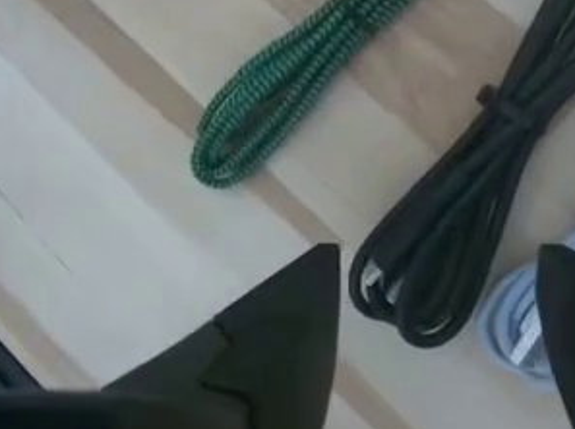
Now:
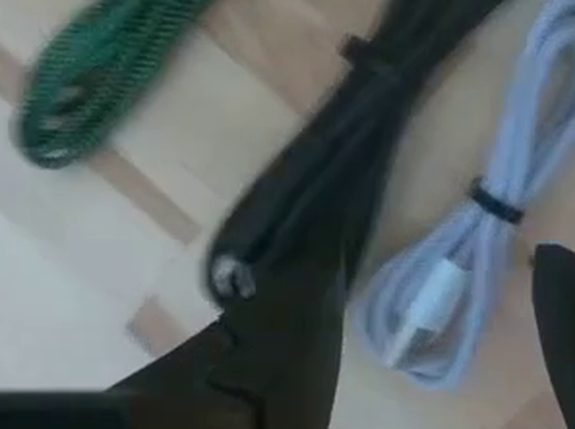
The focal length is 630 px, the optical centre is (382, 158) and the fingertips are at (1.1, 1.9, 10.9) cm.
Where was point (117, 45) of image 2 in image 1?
[281, 89]
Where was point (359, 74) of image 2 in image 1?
[490, 116]
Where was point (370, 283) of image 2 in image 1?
[493, 291]
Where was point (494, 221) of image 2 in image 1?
out of view
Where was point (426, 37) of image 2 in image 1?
[552, 87]
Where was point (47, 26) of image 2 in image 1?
[219, 69]
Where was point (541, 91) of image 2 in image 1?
out of view
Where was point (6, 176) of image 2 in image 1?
[177, 192]
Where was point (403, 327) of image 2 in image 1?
[527, 331]
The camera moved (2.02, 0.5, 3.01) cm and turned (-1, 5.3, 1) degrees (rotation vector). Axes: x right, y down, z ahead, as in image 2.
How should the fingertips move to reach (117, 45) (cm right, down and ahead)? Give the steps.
Same point in image 1: (281, 89)
Lens distortion: small
With the camera's turn undone = (281, 89) rotated by (1, -5.3, -1) degrees = (219, 79)
Shift in x = 219 - 117 = 102 px
Pixels from centre = 219 - 382 = -163 px
Depth = (focal length * move right - pixels from centre * move ahead) / shift = (630 * 2.02 - (-163) * 3.01) / 102 = (1272.6 - (-490.63)) / 102 = 1763.23 / 102 = 17.3 cm
Right of the camera = (x - centre x) * depth / focal length = (117 - 382) * 17.3 / 630 = -7.3 cm
Down from the camera = (y - centre y) * depth / focal length = (45 - 158) * 17.3 / 630 = -3.1 cm
Offset = (right, down, depth) - fingertips = (-7.3, -3.1, 17.3) - (1.1, 1.9, 10.9) = (-8.4, -5.0, 6.4) cm
Between the fingers? no
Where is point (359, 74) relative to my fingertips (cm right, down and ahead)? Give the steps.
Same point in image 1: (490, 116)
Lens distortion: small
With the camera's turn undone = (490, 116) rotated by (1, -5.3, -1) degrees = (430, 104)
Shift in x = 430 - 359 = 71 px
Pixels from centre = 430 - 382 = 48 px
Depth = (focal length * move right - pixels from centre * move ahead) / shift = (630 * 2.02 - 48 * 3.01) / 71 = (1272.6 - 144.48) / 71 = 1128.12 / 71 = 15.9 cm
Right of the camera = (x - centre x) * depth / focal length = (359 - 382) * 15.9 / 630 = -0.6 cm
Down from the camera = (y - centre y) * depth / focal length = (74 - 158) * 15.9 / 630 = -2.1 cm
Offset = (right, down, depth) - fingertips = (-0.6, -2.1, 15.9) - (1.1, 1.9, 10.9) = (-1.7, -4.0, 5.0) cm
Between the fingers? no
